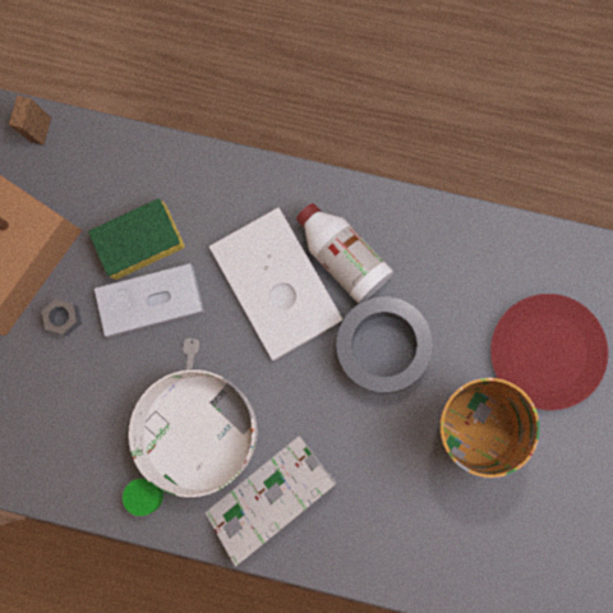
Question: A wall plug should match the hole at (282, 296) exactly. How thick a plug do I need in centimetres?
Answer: 3.3

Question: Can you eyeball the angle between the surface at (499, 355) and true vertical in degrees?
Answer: 67

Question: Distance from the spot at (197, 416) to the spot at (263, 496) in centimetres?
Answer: 12.4

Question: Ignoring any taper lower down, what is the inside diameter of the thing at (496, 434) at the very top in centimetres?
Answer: 9.7

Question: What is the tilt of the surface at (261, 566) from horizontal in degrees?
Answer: 0

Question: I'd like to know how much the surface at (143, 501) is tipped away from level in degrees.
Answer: 0

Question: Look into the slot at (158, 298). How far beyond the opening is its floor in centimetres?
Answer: 0.9

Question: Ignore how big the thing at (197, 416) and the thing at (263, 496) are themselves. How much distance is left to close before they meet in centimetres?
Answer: 1.0

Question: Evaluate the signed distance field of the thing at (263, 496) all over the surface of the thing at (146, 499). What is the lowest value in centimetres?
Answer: 5.3

